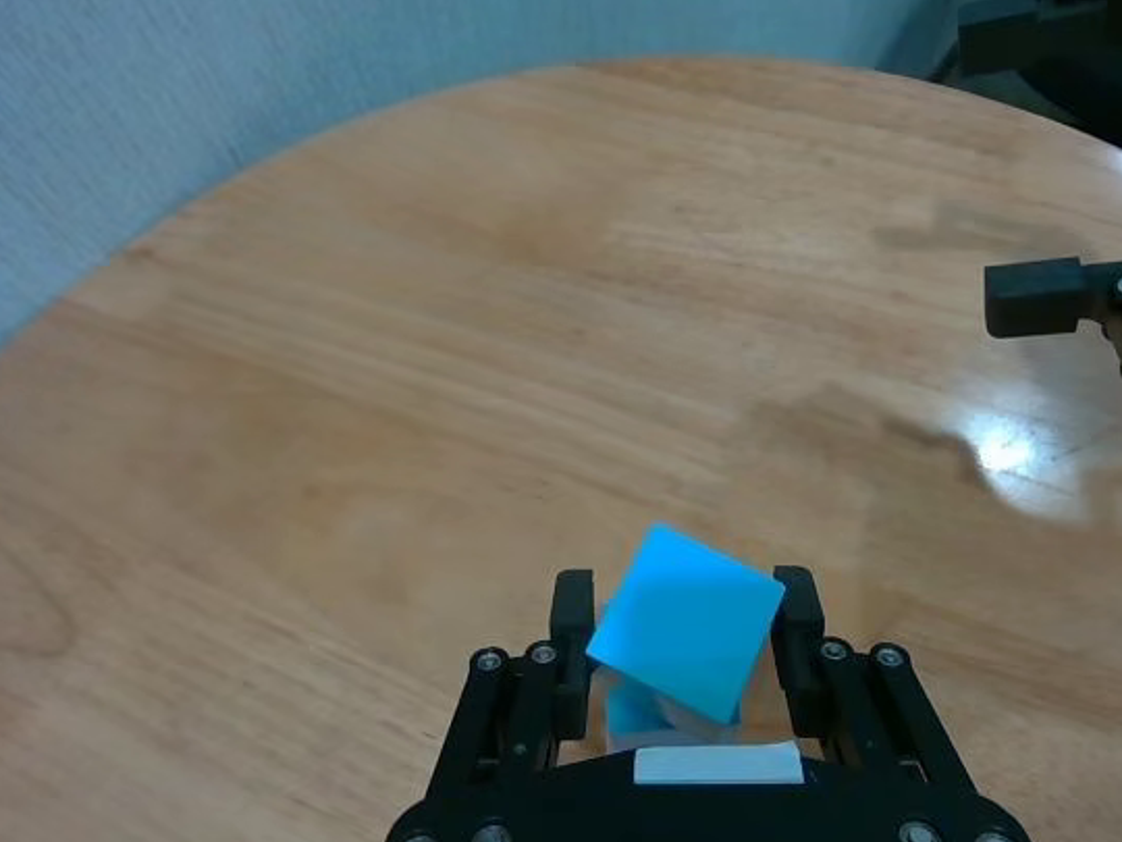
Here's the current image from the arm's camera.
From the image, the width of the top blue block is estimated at 2.7cm.
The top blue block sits 14.7cm from the camera.
